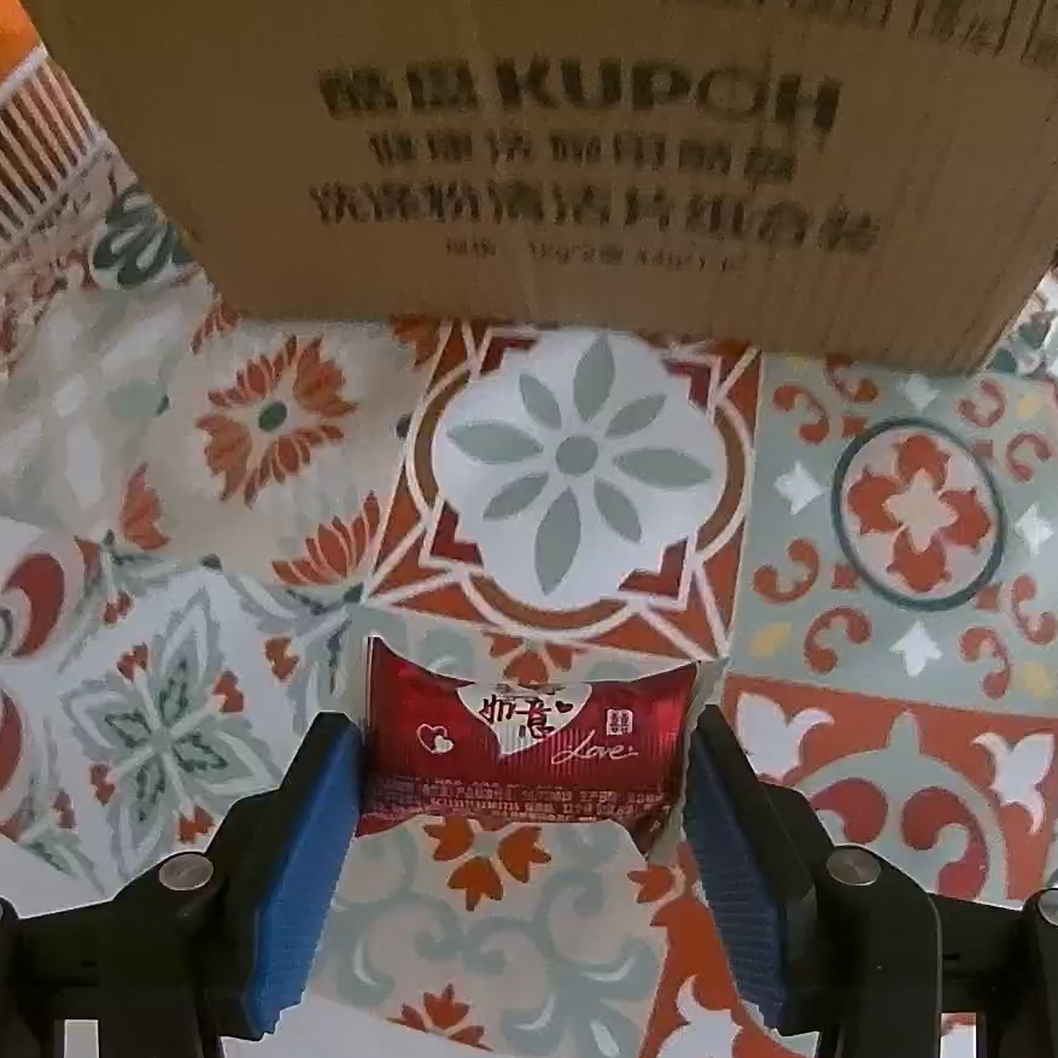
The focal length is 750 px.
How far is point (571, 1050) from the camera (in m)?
0.138
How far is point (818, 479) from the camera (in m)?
0.179
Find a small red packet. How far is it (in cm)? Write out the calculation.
Location: (452, 746)
Opposite edges: (366, 735), (678, 754)
Span in the image = sqrt((678 - 366)^2 + (754 - 735)^2) = 313 px
Real span: about 4.7 cm
Distance = focal length * real span / span in the image = 750 * 4.7 / 313 = 11.3 cm
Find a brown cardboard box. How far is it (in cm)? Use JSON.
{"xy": [775, 33], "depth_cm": 10.1}
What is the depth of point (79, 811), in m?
0.176
